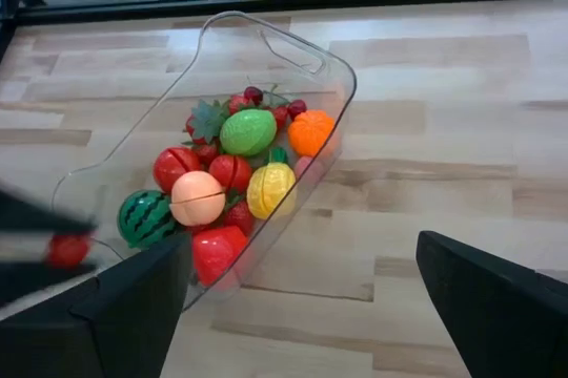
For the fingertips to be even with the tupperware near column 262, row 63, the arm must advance 37 cm.
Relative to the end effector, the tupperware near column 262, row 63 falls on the left.
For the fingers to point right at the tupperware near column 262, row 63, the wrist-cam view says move up.
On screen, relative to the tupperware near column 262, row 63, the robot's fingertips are lower.
